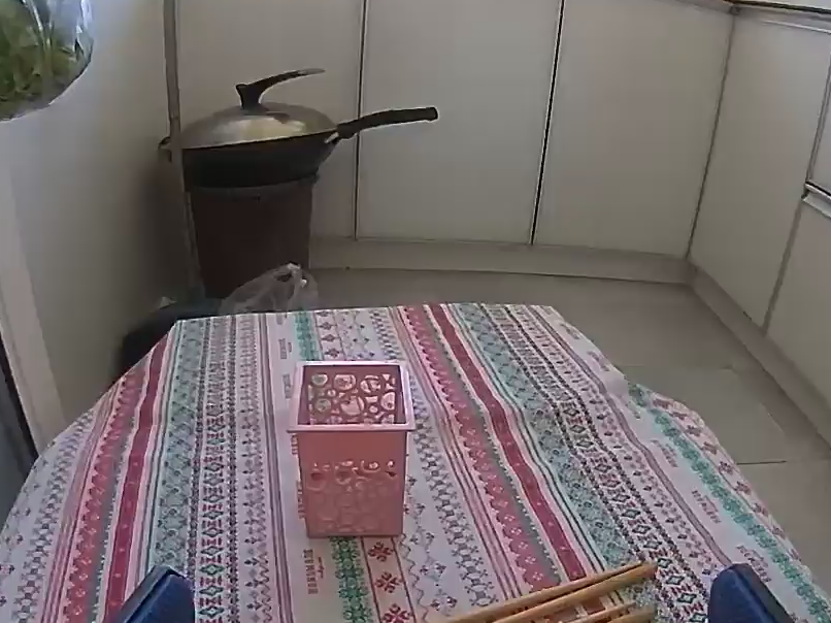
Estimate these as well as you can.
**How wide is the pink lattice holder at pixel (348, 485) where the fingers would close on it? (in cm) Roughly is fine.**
7 centimeters

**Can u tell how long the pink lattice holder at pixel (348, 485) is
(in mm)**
120 millimeters

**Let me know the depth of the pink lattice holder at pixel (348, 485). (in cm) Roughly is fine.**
41 centimeters

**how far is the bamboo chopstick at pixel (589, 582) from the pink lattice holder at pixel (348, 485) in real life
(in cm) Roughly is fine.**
17 centimeters

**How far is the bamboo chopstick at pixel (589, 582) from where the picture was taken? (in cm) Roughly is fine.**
41 centimeters

